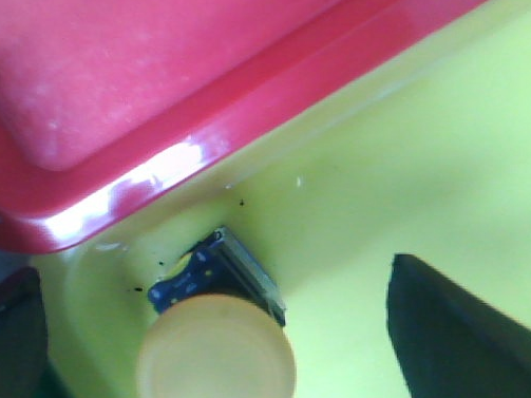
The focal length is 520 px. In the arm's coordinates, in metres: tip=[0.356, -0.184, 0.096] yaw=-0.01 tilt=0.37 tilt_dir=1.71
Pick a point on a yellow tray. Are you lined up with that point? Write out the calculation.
Yellow tray: pixel (425, 185)
Spot straight below the gripper: (221, 299)
Gap right in the picture ≈ 0.071 m
Gap up in the picture ≈ 0.022 m
Picture right, in the arm's axes = (cos(yaw), sin(yaw)) = (cos(-0.01), sin(-0.01)) = (1.000, -0.010)
Picture up, in the arm's axes = (-sin(yaw), cos(yaw)) = (0.010, 1.000)
Move = gap right · picture right + gap up · picture up = 0.071 · (1.000, -0.010) + 0.022 · (0.010, 1.000) = (0.071, 0.021) m
Goal = tip + move = (0.356, -0.184) + (0.071, 0.021) = (0.427, -0.163) m
Distance to move = √(0.071² + 0.021²) = 0.074 m
Lined up (within 0.02 m)? 0.074 ≥ 0.02, so no
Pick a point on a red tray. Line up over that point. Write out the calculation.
Red tray: pixel (141, 37)
Spot straight below the gripper: (221, 299)
Gap right in the picture ≈ -0.030 m
Gap up in the picture ≈ 0.078 m
Picture right, in the arm's axes = (cos(yaw), sin(yaw)) = (cos(-0.01), sin(-0.01)) = (1.000, -0.010)
Picture up, in the arm's axes = (-sin(yaw), cos(yaw)) = (0.010, 1.000)
Move = gap right · picture right + gap up · picture up = -0.030 · (1.000, -0.010) + 0.078 · (0.010, 1.000) = (-0.029, 0.078) m
Goal = tip + move = (0.356, -0.184) + (-0.029, 0.078) = (0.327, -0.106) m
Distance to move = √((-0.029)² + 0.078²) = 0.083 m
Already lined up (within 0.02 m)? 0.083 ≥ 0.02, so no
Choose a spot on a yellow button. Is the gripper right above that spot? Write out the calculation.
Yellow button: pixel (216, 357)
Spot straight below the gripper: (221, 299)
Gap right in the picture ≈ -0.002 m
Gap up in the picture ≈ -0.013 m
Picture right, in the arm's axes = (cos(yaw), sin(yaw)) = (cos(-0.01), sin(-0.01)) = (1.000, -0.010)
Picture up, in the arm's axes = (-sin(yaw), cos(yaw)) = (0.010, 1.000)
Move = gap right · picture right + gap up · picture up = -0.002 · (1.000, -0.010) + (-0.013) · (0.010, 1.000) = (-0.002, -0.013) m
Goal = tip + move = (0.356, -0.184) + (-0.002, -0.013) = (0.354, -0.197) m
Distance to move = √((-0.002)² + (-0.013)²) = 0.013 m
Lined up (within 0.02 m)? 0.013 < 0.02, so yes
